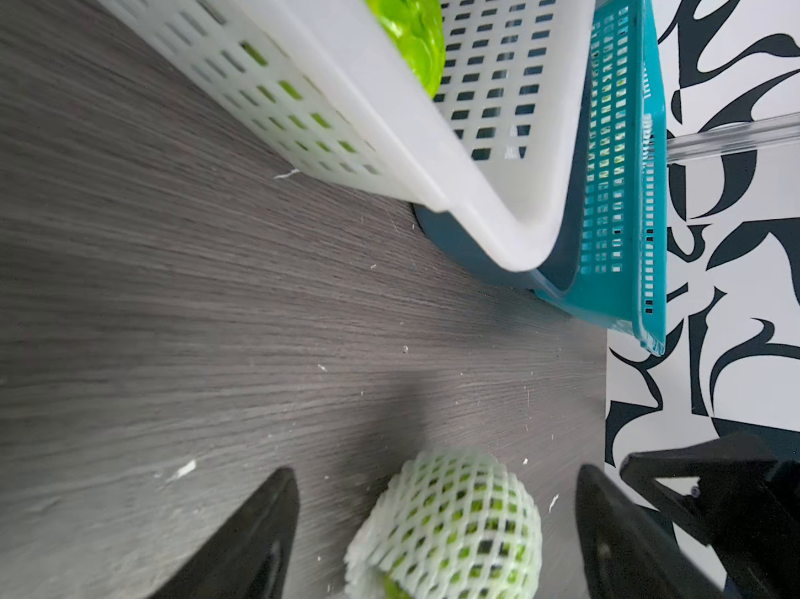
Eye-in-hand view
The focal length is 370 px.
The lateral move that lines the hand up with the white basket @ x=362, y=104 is 10mm left.
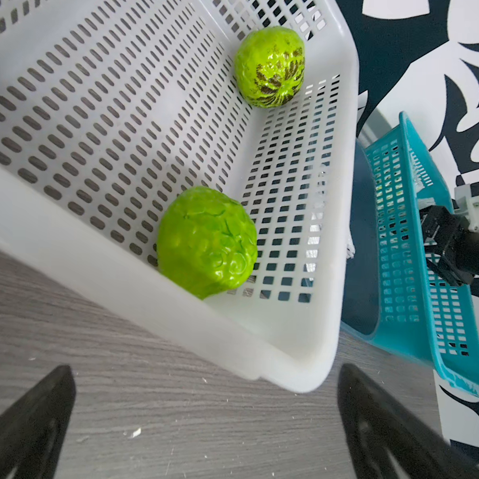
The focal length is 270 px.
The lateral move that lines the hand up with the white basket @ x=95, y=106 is 78mm left.
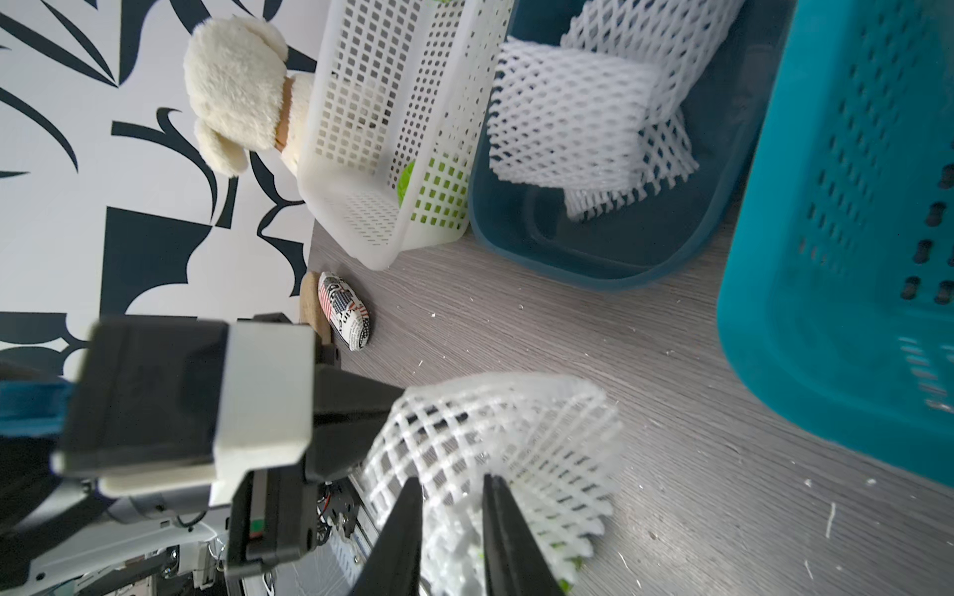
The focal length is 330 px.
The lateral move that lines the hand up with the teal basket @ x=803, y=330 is 119mm right.
